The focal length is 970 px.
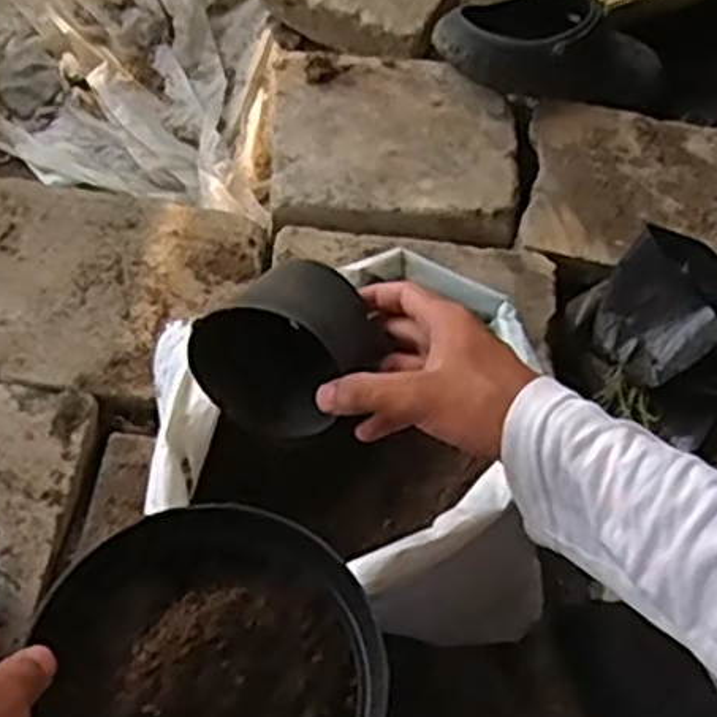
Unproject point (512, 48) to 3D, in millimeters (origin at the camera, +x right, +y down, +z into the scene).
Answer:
(154, -310, 962)

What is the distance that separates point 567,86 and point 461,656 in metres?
0.605

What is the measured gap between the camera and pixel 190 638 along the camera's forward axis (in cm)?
47.6

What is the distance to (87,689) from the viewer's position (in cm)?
48.3

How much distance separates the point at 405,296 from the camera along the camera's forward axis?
0.573 metres

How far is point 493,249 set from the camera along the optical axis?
901 mm

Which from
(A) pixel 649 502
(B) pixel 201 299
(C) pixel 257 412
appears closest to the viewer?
(A) pixel 649 502

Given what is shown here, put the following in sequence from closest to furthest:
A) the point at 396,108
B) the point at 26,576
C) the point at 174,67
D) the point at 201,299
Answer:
the point at 26,576 < the point at 201,299 < the point at 396,108 < the point at 174,67

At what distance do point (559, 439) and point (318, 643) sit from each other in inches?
6.47

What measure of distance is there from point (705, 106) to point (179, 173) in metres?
0.615

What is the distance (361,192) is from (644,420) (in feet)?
1.116

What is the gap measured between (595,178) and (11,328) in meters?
0.567

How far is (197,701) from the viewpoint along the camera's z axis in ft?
1.545

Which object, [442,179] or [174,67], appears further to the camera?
[174,67]

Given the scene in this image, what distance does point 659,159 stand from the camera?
3.182 ft

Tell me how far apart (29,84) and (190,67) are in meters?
0.174

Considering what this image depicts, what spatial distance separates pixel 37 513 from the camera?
0.748 m

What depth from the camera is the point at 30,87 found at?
1.038 meters

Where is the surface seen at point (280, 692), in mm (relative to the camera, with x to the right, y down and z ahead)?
(-39, 166, 485)

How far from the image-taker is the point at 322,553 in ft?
1.661

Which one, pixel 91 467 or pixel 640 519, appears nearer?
pixel 640 519

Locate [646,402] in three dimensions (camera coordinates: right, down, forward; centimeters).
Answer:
(26.2, 4.0, 87.5)
